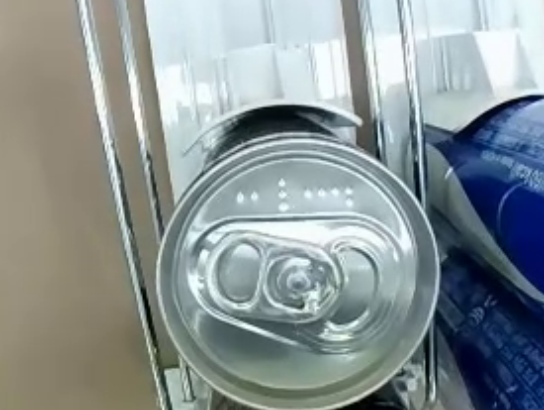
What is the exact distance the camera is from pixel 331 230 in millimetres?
131

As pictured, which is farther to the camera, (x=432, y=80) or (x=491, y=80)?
(x=432, y=80)

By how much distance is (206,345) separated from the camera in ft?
0.439

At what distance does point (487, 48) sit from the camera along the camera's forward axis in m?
0.206

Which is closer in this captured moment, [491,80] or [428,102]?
[491,80]

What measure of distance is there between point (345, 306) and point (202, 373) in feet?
0.099

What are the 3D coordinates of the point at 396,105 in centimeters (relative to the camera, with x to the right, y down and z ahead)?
(4.3, -3.4, 24.3)

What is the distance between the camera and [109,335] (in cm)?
26.4

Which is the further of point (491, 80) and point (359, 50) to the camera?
point (359, 50)

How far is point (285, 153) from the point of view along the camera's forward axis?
0.131 m

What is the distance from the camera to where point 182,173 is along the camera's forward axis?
0.812 ft

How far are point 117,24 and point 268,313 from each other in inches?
5.77

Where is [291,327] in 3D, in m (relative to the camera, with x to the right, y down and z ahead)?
(0.004, 0.023, 0.133)

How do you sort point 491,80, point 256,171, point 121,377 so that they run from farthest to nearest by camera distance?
point 121,377 → point 491,80 → point 256,171

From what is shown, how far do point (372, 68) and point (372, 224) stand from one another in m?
0.121

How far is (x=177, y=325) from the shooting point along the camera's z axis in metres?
0.134

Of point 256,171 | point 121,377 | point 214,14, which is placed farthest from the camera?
point 121,377

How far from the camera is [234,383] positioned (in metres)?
0.134

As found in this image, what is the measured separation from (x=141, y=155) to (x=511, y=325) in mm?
138

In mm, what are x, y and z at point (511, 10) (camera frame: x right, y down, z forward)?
(85, -70, 241)

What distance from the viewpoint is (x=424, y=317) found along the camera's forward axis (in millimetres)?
134
